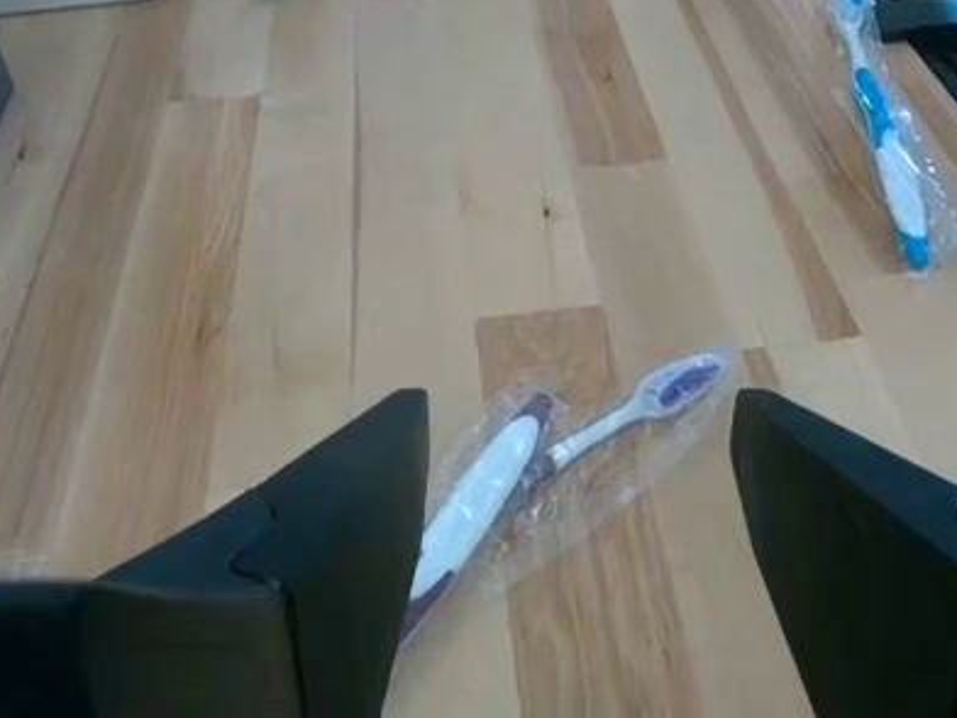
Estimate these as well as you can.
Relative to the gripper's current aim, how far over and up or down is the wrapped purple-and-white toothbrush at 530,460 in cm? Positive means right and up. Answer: [-0.8, -7.5]
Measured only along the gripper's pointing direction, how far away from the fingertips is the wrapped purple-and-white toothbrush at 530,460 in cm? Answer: 11.0
